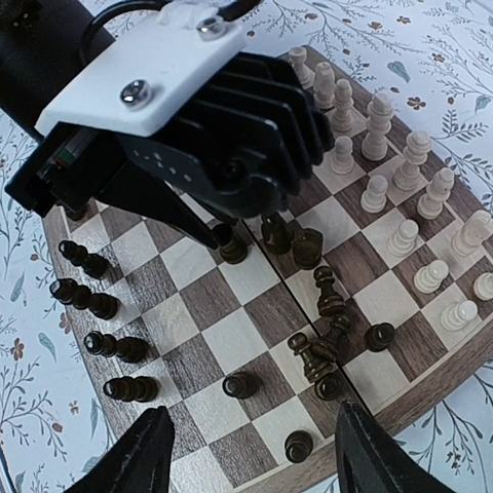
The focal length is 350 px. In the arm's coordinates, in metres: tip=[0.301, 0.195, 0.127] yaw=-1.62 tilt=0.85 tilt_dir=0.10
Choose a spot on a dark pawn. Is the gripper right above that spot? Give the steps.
Dark pawn: at (299, 446)
Going straight down, the gripper lands at: (280, 403)
Gap right in the image ≈ 0.011 m
Gap up in the image ≈ -0.020 m
Image right, in the arm's axes = (cos(yaw), sin(yaw)) = (cos(-1.62), sin(-1.62)) = (-0.049, -0.999)
Image up, in the arm's axes = (-sin(yaw), cos(yaw)) = (0.999, -0.049)
Move = gap right × image right + gap up × image up = 0.011 × (-0.049, -0.999) + (-0.020) × (0.999, -0.049) = (-0.021, -0.010) m
Target = tip + move = (0.301, 0.195) + (-0.021, -0.010) = (0.280, 0.185) m
Length of the move = √((-0.021)² + (-0.010)²) = 0.023 m
Lined up (within 0.02 m)? 0.023 ≥ 0.02, so no
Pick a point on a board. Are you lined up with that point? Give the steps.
Board: at (215, 318)
Going straight down, the gripper lands at: (280, 403)
Gap right in the image ≈ -0.038 m
Gap up in the image ≈ 0.051 m
Image right, in the arm's axes = (cos(yaw), sin(yaw)) = (cos(-1.62), sin(-1.62)) = (-0.049, -0.999)
Image up, in the arm's axes = (-sin(yaw), cos(yaw)) = (0.999, -0.049)
Move = gap right × image right + gap up × image up = -0.038 × (-0.049, -0.999) + 0.051 × (0.999, -0.049) = (0.053, 0.035) m
Target = tip + move = (0.301, 0.195) + (0.053, 0.035) = (0.354, 0.230) m
Length of the move = √(0.053² + 0.035²) = 0.064 m
Lined up (within 0.02 m)? 0.064 ≥ 0.02, so no
